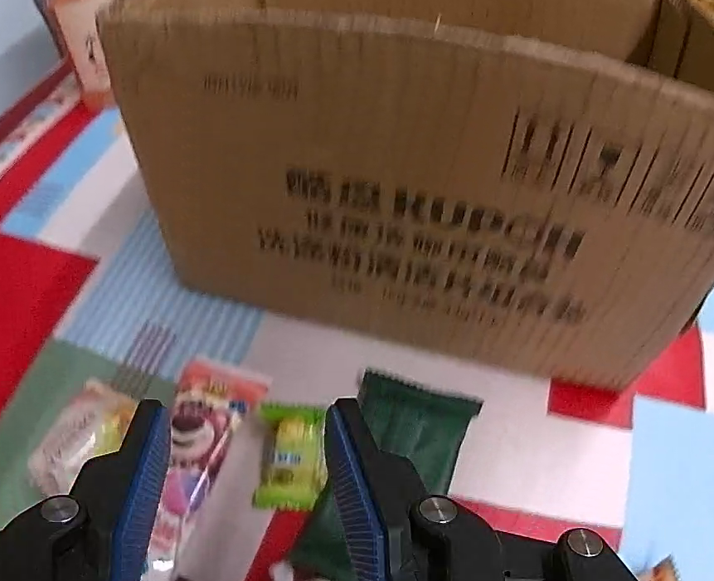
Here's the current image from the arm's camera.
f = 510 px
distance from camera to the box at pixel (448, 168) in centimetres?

15.0 cm

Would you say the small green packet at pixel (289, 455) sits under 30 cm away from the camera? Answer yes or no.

yes

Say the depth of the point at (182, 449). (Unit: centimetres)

19.5 cm

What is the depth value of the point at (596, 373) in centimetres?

21.1 cm

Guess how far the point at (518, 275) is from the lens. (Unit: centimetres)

17.8 cm

